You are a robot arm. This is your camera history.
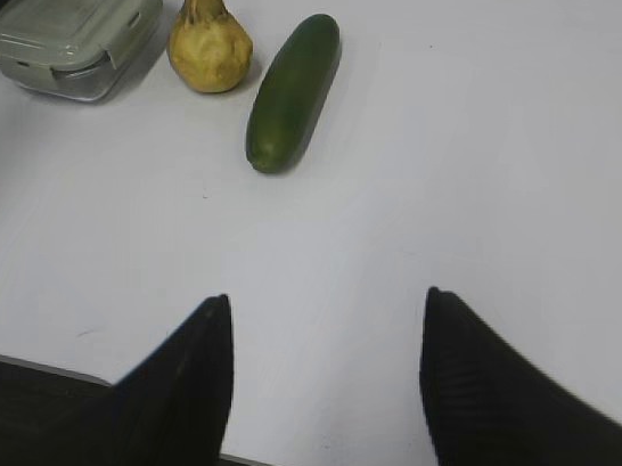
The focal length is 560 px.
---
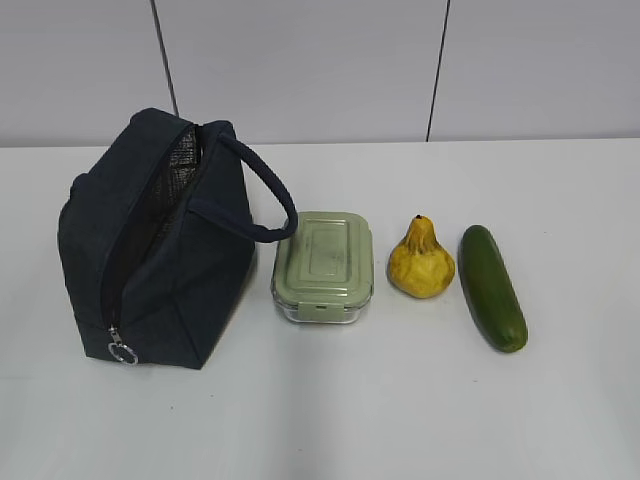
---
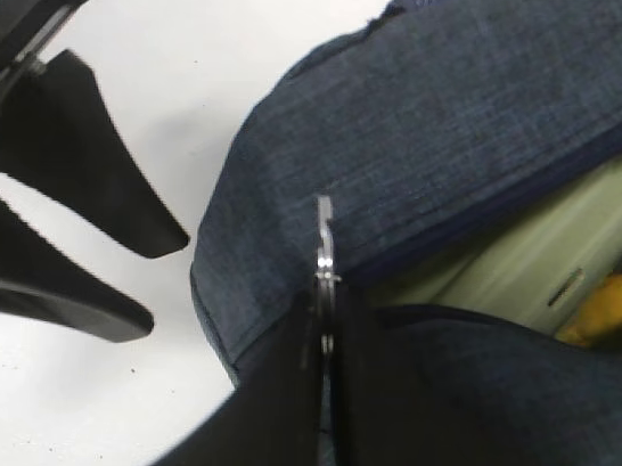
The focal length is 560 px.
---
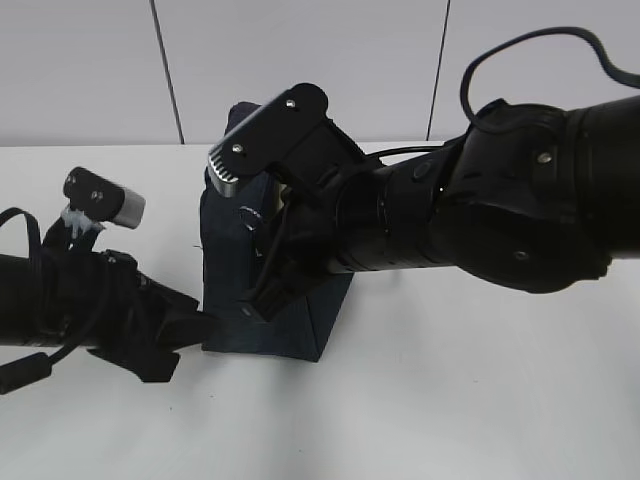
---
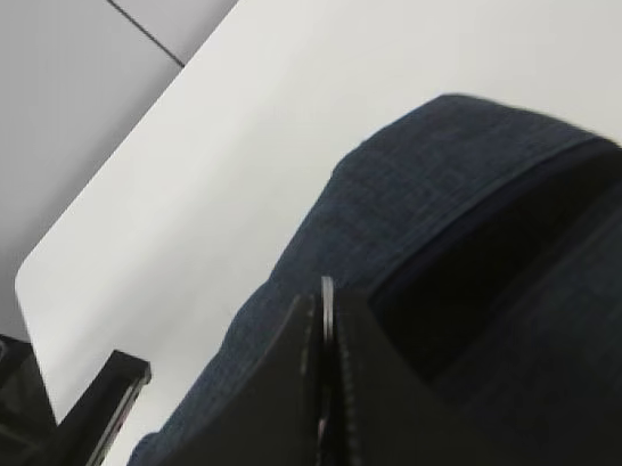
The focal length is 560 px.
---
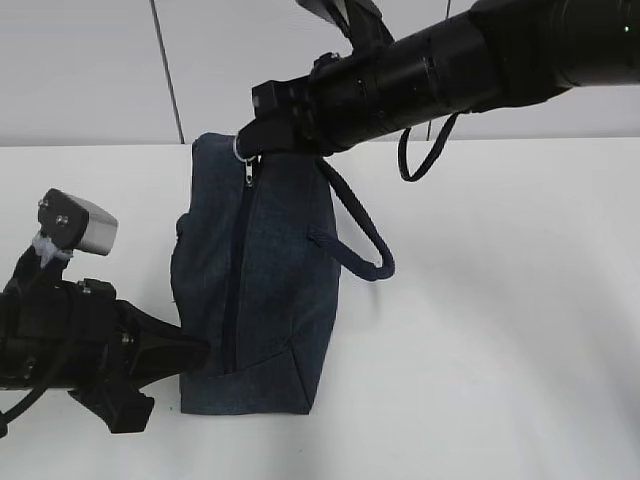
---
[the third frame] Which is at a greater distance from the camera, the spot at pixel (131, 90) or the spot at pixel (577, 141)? spot at pixel (131, 90)
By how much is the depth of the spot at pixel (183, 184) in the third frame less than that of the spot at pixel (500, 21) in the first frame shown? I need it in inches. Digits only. 8.4
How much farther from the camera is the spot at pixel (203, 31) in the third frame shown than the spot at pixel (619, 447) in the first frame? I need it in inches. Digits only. 12.6
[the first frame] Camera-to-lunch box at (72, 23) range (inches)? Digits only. 17.2
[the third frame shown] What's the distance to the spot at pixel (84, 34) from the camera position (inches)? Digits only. 14.7
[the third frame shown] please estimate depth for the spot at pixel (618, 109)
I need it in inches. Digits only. 5.1
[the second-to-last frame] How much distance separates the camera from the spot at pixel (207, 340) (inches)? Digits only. 18.7
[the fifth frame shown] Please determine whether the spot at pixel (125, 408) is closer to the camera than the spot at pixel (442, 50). Yep.
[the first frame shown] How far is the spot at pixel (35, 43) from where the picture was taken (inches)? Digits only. 16.7
